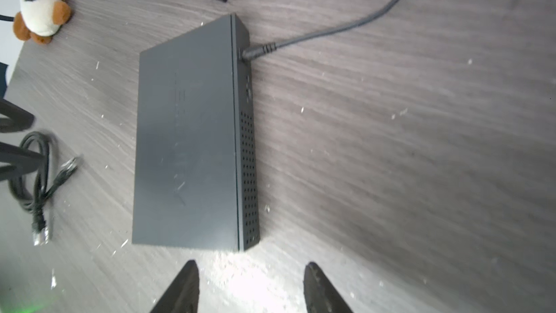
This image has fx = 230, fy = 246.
If the gripper was sweeping rightward in the camera view to line up with the switch and stopped now, which describes its error, stopped short or overshot?
Answer: overshot
To move the switch to the centre of the picture, should it be slid left or right?
Answer: right
